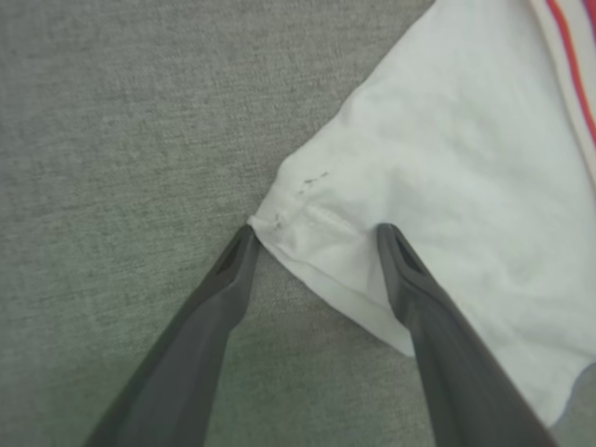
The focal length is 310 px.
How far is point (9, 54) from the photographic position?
0.08 meters

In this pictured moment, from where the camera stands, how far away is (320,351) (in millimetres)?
102

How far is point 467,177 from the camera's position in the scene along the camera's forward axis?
0.333 ft

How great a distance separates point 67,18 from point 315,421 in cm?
14.8

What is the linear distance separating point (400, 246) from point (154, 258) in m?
0.07

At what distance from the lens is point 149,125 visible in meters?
0.09

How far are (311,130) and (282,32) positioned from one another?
1.23 inches

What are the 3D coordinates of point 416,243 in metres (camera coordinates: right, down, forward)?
(0.040, 0.007, 0.102)

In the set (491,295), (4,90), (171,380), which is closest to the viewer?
(171,380)

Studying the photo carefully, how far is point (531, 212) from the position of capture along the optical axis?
0.11 metres

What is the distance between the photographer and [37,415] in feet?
0.30

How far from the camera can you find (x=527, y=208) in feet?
0.34

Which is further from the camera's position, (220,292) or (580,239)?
(580,239)

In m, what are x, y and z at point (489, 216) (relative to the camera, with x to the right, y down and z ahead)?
(0.067, -0.003, 0.103)

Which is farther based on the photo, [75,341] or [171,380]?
[75,341]

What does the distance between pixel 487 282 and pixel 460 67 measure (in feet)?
0.24

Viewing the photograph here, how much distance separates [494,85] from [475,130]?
0.02m

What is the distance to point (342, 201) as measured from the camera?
3.71 inches

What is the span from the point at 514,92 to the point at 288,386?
0.13 m

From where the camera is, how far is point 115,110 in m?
0.09

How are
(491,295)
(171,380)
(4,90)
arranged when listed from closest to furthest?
(171,380)
(4,90)
(491,295)

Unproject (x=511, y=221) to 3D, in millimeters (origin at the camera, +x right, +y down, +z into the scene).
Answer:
(76, -1, 105)

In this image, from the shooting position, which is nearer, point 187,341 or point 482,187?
point 187,341
